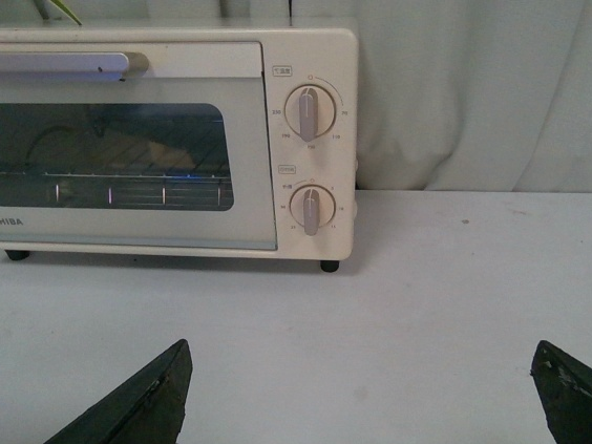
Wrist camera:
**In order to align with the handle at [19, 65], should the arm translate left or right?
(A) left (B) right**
(A) left

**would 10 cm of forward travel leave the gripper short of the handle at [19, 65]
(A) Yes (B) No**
(A) Yes

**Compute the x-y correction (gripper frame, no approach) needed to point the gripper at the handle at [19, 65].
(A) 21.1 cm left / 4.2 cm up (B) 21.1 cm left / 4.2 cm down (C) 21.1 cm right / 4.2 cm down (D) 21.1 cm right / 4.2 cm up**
(A) 21.1 cm left / 4.2 cm up

